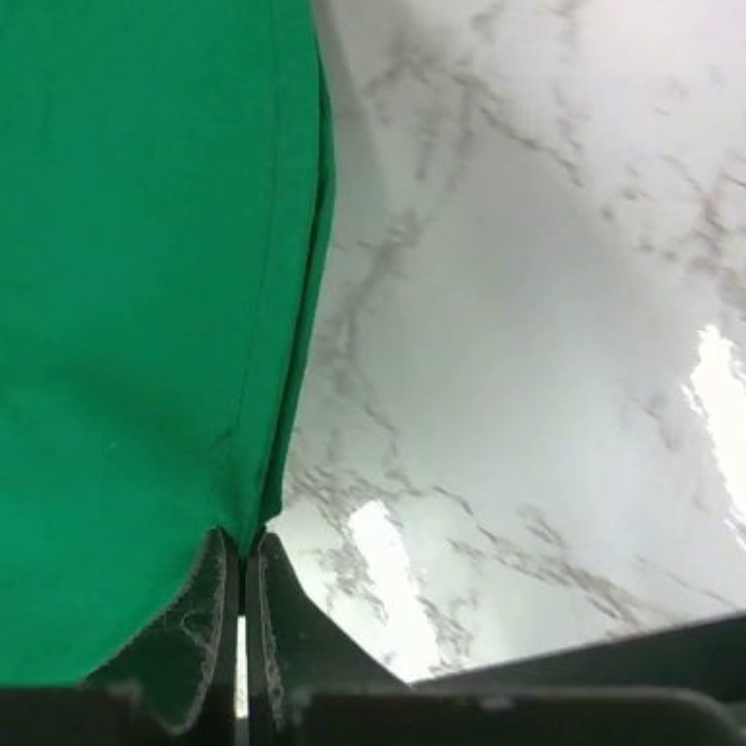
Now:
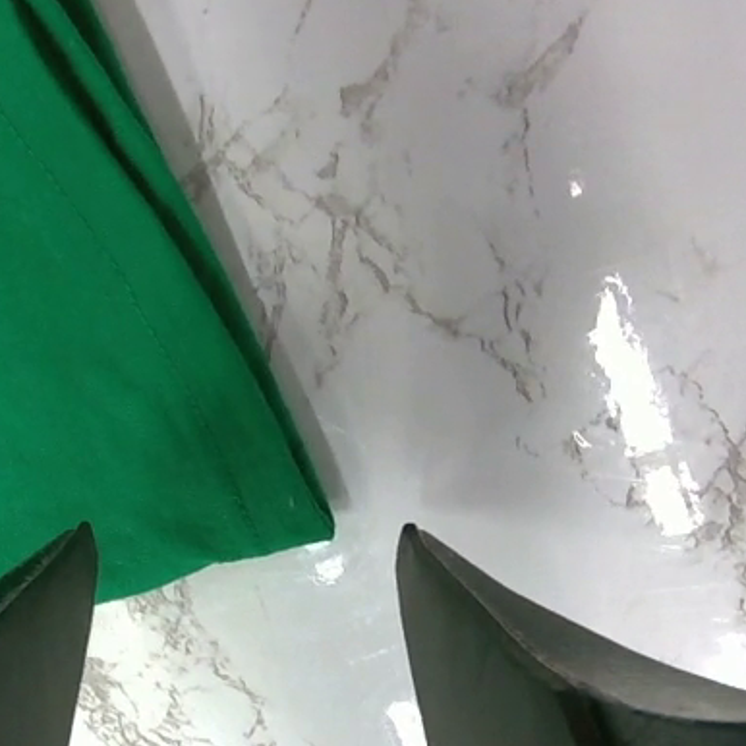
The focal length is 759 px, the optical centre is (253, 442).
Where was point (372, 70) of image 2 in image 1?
[490, 5]
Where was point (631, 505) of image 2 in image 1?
[646, 250]
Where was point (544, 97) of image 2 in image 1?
[583, 9]
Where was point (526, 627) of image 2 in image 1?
on the gripper
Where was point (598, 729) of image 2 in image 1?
on the gripper
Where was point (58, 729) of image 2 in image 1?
on the gripper
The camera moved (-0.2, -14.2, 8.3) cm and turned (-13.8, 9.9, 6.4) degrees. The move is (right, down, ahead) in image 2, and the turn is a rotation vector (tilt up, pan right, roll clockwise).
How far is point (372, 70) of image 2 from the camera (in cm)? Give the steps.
Same point in image 1: (490, 5)
Lens distortion: small
Corrected for the turn = (490, 5) rotated by (13.8, -9.9, -6.4) degrees = (315, -282)
Parallax in y = -282 - 70 = -352 px
Pixels from centre = -282 - 442 = -724 px
Depth = (focal length × move down - pixels from centre × move ahead) / parallax = (759 × (-14.2) - (-724) × 8.3) / (-352) = (-10777.8 - (-6009.2)) / (-352) = -4768.6 / (-352) = 13.5 cm
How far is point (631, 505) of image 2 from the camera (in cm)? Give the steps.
Same point in image 1: (646, 250)
Lens distortion: small
Corrected for the turn = (646, 250) rotated by (13.8, -9.9, -6.4) degrees = (487, 23)
Parallax in y = 23 - 505 = -482 px
Pixels from centre = 23 - 442 = -419 px
Depth = (focal length × move down - pixels from centre × move ahead) / parallax = (759 × (-14.2) - (-419) × 8.3) / (-482) = (-10777.8 - (-3477.7)) / (-482) = -7300.1 / (-482) = 15.1 cm
